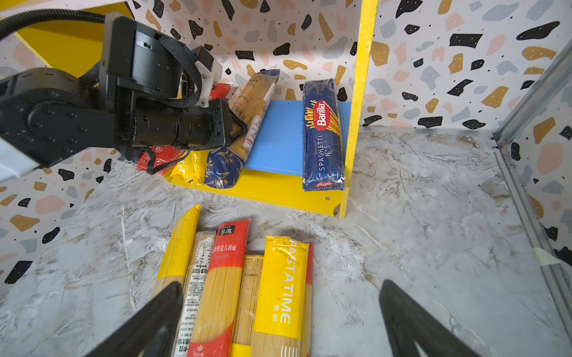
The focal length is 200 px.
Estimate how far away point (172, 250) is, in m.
0.441
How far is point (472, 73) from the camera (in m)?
0.446
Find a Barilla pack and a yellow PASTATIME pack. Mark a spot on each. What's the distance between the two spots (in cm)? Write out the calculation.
Barilla pack: pixel (322, 171), depth ≈ 30.3 cm
Yellow PASTATIME pack: pixel (283, 279), depth ≈ 34.8 cm
Gap across the image ≈ 18.4 cm
Depth gap = 34.8 - 30.3 = 4.5 cm
Total distance = sqrt(gap across the image^2 + depth gap^2) = sqrt(18.4^2 + 4.5^2) = 18.9 cm
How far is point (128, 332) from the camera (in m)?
0.064
